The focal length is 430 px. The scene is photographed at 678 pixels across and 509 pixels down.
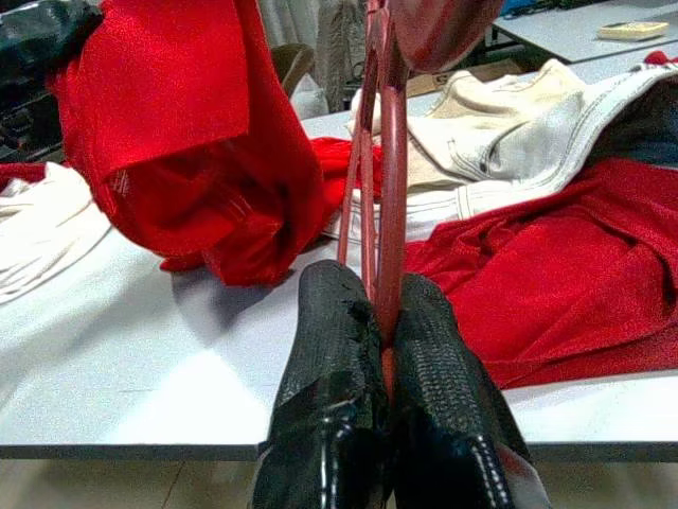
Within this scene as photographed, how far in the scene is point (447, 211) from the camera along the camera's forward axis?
1.078 feet

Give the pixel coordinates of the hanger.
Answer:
(379, 159)

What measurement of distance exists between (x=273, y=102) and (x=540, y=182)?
20.0 centimetres

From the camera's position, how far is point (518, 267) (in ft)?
0.844

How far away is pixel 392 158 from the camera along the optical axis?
0.072 meters

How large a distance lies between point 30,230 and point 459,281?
1.699 feet

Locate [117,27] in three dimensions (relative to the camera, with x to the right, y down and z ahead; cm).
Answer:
(-10.5, -10.7, 19.7)

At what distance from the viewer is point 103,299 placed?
41.5 cm

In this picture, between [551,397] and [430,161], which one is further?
[430,161]

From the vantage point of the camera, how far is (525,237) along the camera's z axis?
0.276 metres

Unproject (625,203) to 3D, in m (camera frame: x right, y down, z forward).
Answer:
(0.179, -0.032, 0.262)

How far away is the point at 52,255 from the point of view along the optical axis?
1.633 ft

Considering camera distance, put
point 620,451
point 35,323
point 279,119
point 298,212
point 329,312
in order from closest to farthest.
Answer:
point 329,312, point 620,451, point 279,119, point 298,212, point 35,323

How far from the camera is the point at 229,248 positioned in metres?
0.291

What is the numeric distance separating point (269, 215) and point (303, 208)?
0.024 meters

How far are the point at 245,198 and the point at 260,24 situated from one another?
0.100 m

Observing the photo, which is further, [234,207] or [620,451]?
[234,207]

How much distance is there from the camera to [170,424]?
0.263m
